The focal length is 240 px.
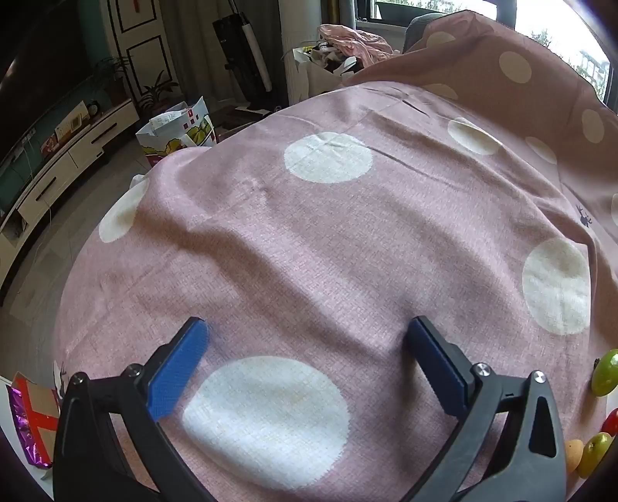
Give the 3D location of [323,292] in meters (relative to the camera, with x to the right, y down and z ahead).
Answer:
(0.006, 0.019, 0.110)

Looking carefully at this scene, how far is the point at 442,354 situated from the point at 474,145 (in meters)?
0.23

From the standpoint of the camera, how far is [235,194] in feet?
0.49

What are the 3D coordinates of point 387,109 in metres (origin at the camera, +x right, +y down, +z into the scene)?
(0.086, -0.159, 0.219)

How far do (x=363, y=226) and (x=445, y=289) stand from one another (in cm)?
5.8

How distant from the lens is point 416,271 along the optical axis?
0.12 metres

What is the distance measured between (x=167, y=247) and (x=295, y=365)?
0.337 feet

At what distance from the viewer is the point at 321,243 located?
12.7cm

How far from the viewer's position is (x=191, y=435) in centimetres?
6.9

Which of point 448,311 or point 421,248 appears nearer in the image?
point 448,311

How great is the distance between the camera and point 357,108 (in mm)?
214

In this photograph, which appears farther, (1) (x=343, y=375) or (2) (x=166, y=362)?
(1) (x=343, y=375)

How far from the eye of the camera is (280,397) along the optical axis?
0.09 meters

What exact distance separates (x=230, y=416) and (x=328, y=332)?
0.06 meters

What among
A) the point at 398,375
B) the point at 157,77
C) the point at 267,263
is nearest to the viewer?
the point at 398,375

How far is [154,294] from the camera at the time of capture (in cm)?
11.2

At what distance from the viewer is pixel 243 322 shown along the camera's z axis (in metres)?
0.10
